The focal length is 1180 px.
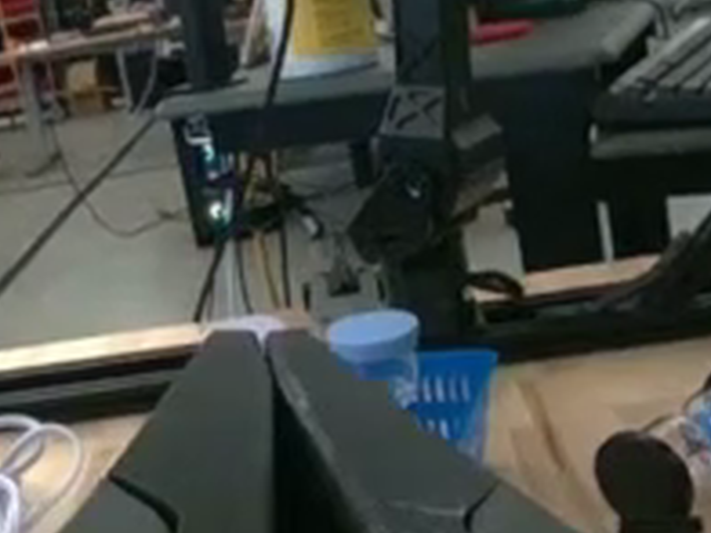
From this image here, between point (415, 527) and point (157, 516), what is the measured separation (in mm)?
15

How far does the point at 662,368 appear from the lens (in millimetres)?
733

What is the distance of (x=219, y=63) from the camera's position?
1227 millimetres

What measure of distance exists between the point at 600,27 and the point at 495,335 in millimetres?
557

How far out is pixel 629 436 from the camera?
0.557 metres

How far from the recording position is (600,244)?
1103mm

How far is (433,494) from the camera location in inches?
3.00

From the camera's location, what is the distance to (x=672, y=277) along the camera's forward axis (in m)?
0.779

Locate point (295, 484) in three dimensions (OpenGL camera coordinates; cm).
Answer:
(-0.5, -1.6, -8.7)

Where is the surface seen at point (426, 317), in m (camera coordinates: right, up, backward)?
(0.041, -0.031, -0.767)

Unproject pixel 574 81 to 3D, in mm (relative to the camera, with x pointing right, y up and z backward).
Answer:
(186, 163, -1058)

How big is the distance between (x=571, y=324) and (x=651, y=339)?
0.159ft

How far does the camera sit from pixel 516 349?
78.3 cm

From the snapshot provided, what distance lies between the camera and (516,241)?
3.668 ft

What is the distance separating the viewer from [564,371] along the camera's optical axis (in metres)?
0.752
